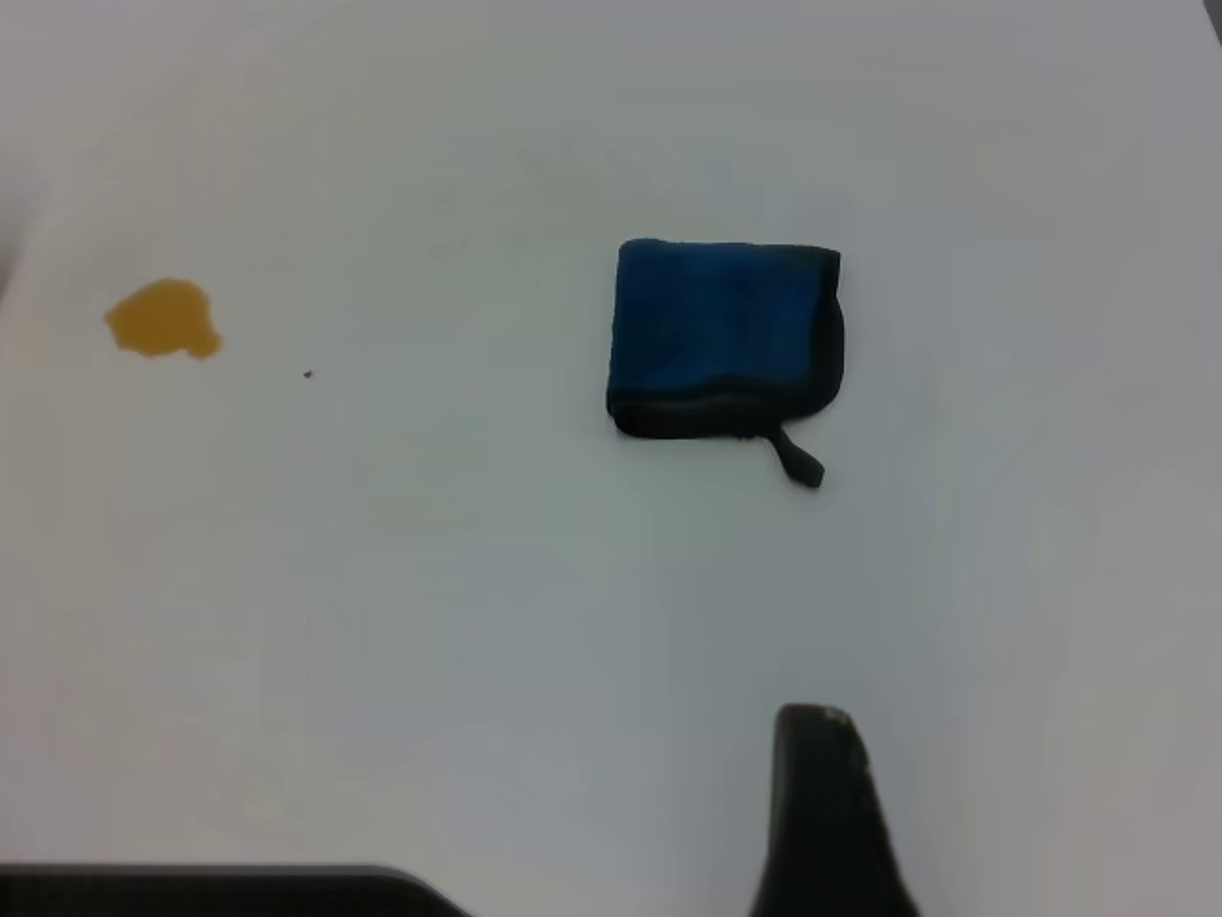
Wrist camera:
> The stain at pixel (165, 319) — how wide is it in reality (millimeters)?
I'd put it at 51 mm.
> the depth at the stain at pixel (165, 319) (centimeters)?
I'd estimate 61.6 cm.
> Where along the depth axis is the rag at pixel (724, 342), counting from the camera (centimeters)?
Roughly 56.5 cm from the viewpoint.
